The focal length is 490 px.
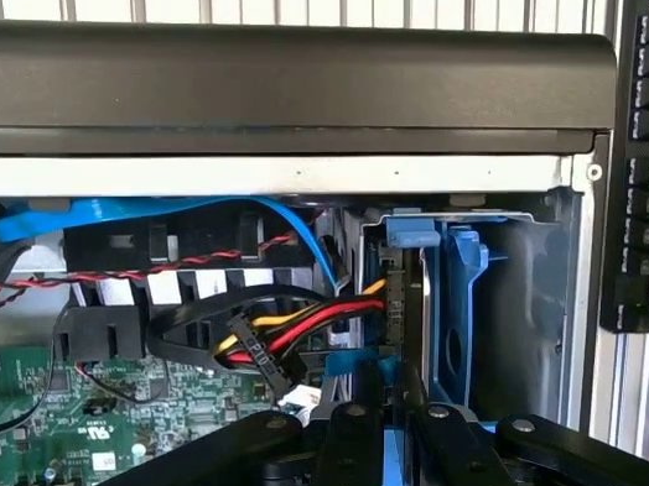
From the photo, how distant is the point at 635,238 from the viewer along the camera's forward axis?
291 millimetres

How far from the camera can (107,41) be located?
136 mm

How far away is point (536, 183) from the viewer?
5.67 inches

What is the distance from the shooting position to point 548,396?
0.581ft

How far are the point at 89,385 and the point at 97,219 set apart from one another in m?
0.199

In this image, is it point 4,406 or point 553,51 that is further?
point 4,406

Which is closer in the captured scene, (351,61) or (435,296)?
(351,61)

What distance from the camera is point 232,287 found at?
219 mm

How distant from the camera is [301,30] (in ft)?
0.466

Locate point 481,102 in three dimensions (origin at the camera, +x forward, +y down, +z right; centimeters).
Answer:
(14.0, -4.1, 4.6)

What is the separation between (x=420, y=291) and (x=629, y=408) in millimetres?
285

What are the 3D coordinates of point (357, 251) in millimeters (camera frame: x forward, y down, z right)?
(174, 3, 12)

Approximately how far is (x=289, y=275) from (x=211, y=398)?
0.448 ft

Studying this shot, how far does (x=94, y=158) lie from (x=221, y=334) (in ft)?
0.350

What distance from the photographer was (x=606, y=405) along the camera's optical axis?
0.346 metres

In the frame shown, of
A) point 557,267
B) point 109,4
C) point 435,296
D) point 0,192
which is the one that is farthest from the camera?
point 109,4

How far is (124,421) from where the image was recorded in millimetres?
307

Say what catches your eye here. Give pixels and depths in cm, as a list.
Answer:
- disk (405, 348): 17.0 cm
